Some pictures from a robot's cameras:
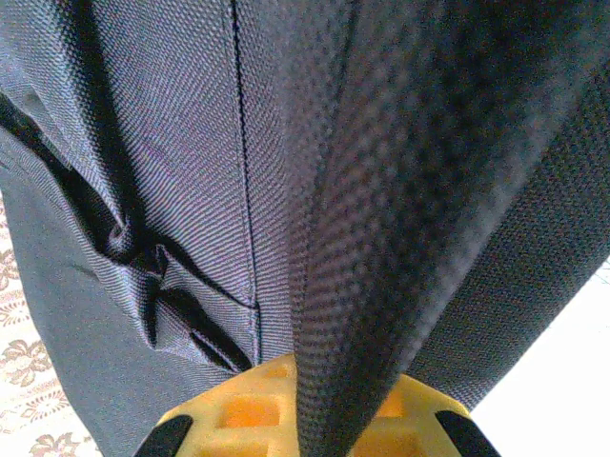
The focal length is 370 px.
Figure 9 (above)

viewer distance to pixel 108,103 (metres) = 0.111
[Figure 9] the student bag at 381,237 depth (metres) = 0.045
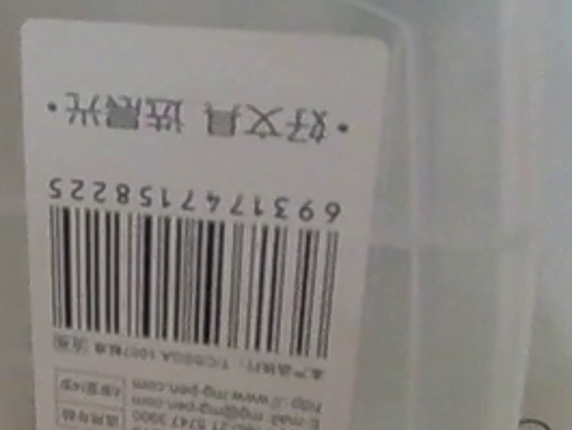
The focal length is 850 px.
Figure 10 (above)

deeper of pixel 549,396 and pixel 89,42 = pixel 549,396
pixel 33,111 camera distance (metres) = 0.060
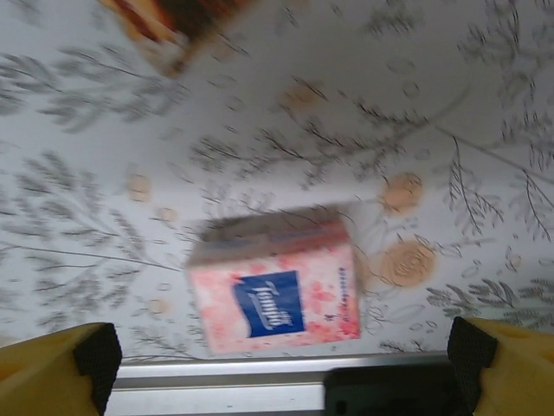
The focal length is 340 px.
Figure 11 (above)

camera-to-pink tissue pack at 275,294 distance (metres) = 0.151
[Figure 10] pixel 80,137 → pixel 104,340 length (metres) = 0.016
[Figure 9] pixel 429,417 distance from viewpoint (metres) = 0.060
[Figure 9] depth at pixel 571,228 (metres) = 0.076
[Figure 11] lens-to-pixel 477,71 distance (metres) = 0.148
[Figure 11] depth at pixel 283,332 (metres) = 0.157
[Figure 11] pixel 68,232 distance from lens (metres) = 0.173
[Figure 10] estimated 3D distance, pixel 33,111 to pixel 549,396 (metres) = 0.059
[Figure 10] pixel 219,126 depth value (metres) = 0.059
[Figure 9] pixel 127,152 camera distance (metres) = 0.119
